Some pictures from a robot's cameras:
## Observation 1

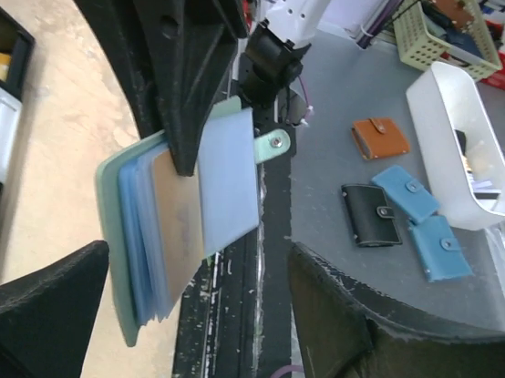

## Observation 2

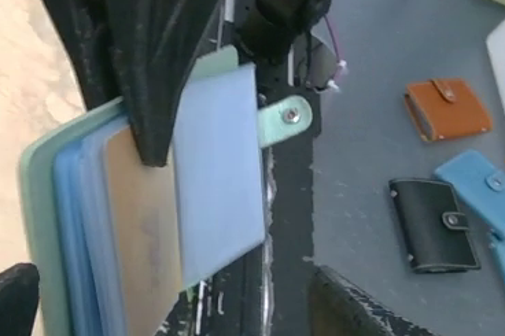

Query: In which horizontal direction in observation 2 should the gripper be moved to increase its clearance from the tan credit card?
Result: Right
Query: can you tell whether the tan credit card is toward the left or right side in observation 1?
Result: Left
